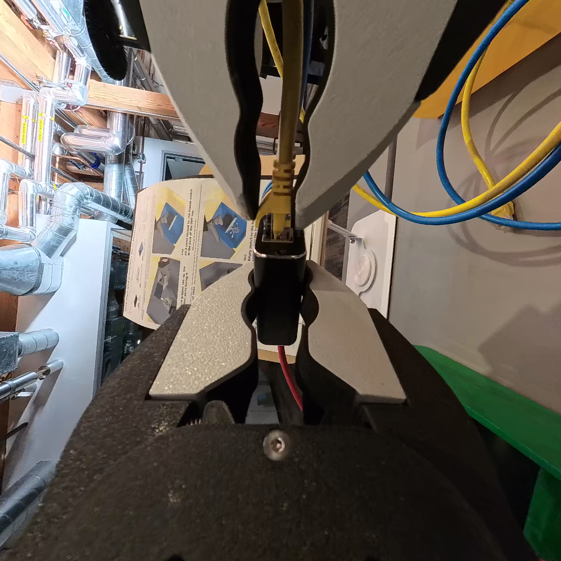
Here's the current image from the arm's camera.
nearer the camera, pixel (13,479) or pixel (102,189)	pixel (13,479)
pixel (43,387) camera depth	8 feet
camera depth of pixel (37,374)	7 feet
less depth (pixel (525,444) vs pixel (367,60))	pixel (367,60)
